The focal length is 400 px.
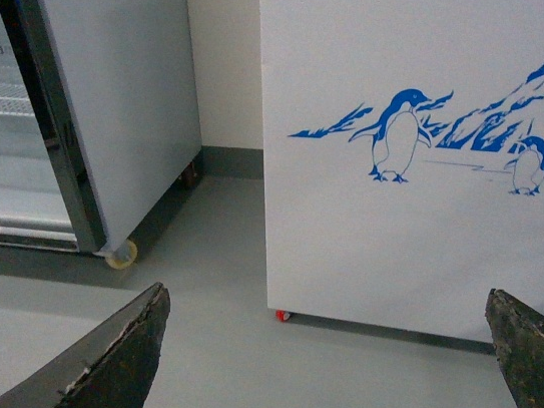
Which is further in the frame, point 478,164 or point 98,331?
point 478,164

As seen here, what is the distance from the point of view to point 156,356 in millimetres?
93

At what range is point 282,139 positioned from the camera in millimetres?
502

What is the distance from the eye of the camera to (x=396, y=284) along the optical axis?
56.4 centimetres

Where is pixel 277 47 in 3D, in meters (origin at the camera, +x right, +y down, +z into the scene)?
(0.006, -0.173, 0.447)

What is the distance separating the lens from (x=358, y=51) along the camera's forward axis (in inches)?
16.82

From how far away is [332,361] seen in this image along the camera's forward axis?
671 millimetres

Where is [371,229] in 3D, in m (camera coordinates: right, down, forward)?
(0.134, 0.034, 0.532)

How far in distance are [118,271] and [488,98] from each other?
765mm

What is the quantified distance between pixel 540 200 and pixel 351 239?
23.4 cm

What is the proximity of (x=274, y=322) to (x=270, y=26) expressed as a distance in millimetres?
515

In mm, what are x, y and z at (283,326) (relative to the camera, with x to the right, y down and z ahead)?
(21, 226, 733)

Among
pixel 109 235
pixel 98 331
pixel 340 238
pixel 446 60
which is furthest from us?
pixel 109 235

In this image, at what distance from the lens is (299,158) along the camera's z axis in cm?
51.0

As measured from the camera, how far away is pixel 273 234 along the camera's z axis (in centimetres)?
57.8

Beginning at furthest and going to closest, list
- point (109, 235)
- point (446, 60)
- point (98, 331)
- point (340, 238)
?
point (109, 235) > point (340, 238) > point (446, 60) > point (98, 331)

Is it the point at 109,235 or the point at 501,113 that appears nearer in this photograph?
the point at 501,113

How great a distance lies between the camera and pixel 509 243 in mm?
490

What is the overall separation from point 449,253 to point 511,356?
18.58 inches

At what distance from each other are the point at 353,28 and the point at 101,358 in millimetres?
421

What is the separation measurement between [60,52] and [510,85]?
58.4cm

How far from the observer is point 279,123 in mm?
493

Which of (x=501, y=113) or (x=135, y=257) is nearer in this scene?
(x=501, y=113)
